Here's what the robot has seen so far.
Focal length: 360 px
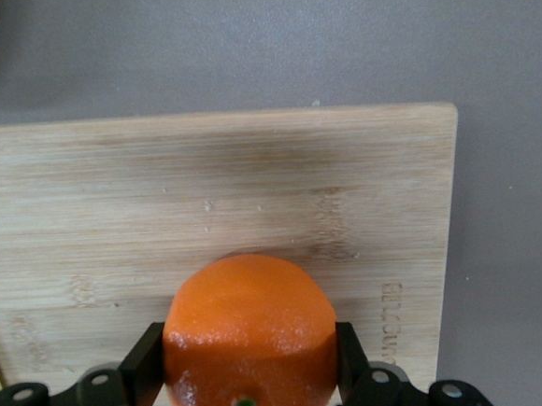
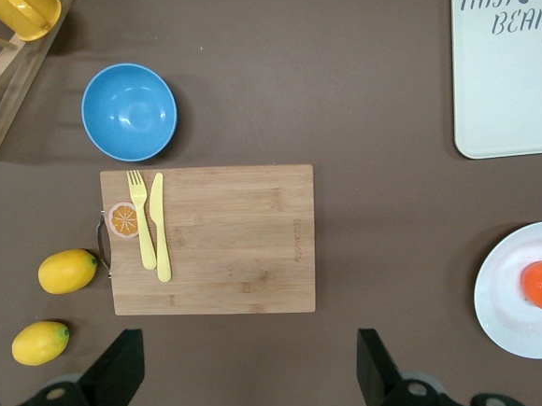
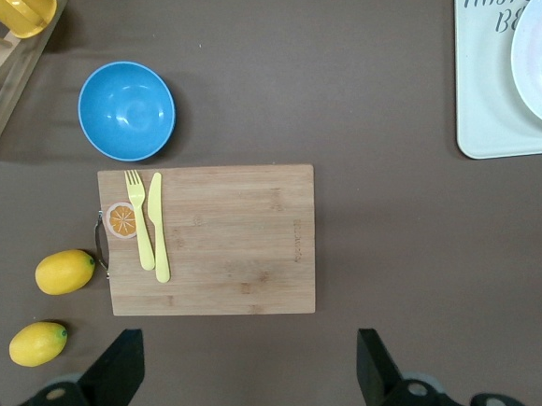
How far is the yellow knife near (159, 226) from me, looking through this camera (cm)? 55.9 cm
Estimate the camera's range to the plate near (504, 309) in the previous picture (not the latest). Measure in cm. 58.2 cm
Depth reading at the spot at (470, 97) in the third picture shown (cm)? 52.6 cm
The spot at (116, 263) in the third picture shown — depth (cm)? 57.2 cm
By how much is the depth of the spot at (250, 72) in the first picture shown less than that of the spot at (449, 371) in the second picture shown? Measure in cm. 44.2 cm
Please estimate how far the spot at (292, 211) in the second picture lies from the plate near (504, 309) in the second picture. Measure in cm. 38.2 cm
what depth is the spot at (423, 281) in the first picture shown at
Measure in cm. 17.4 cm
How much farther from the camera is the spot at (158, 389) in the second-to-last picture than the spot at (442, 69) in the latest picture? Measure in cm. 10.1 cm
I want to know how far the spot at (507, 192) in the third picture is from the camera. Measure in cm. 54.8 cm
